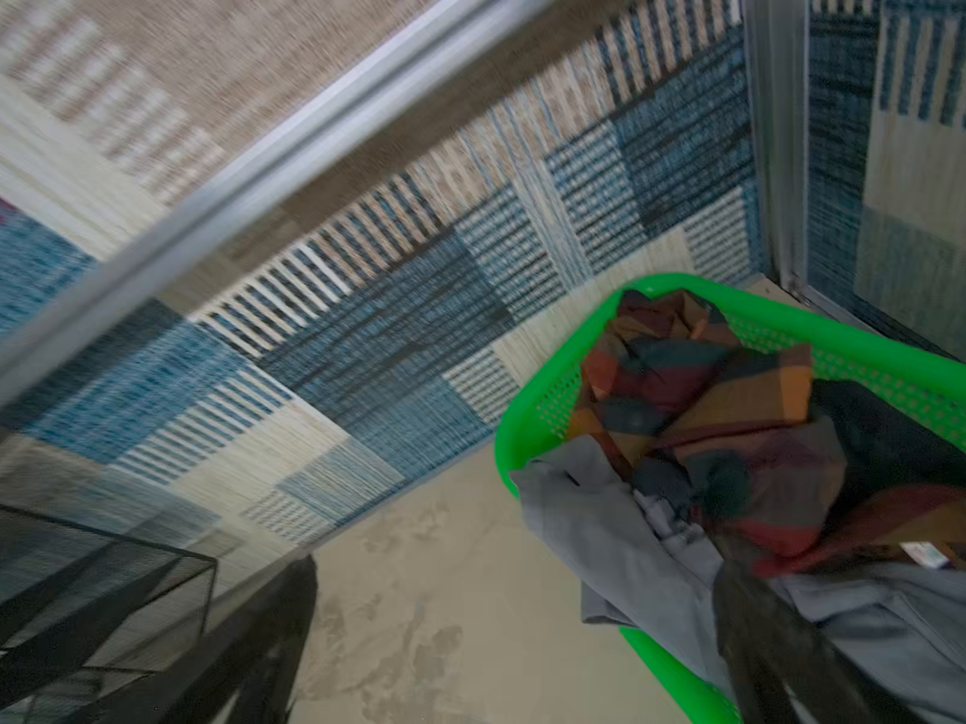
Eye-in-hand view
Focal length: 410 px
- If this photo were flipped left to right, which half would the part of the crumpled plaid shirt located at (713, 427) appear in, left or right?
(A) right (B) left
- B
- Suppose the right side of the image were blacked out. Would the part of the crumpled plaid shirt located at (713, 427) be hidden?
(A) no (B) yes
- B
